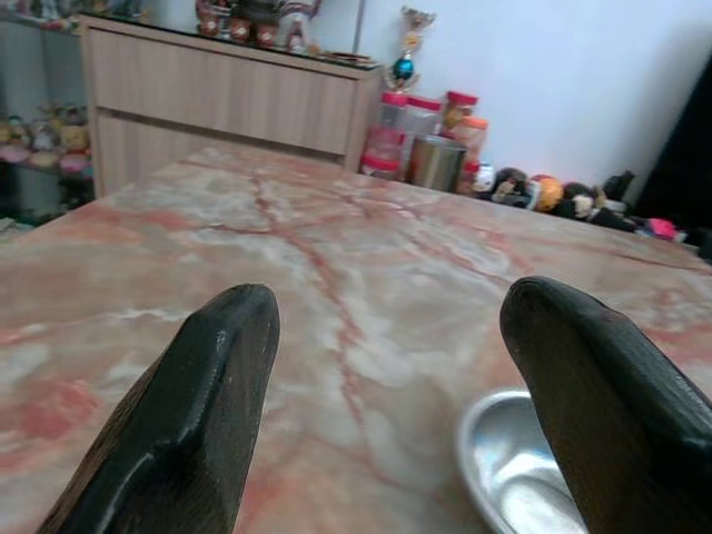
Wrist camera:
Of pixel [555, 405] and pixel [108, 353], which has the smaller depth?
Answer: pixel [555, 405]
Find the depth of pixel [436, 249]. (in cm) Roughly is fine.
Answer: 57
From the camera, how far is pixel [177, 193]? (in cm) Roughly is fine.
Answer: 58
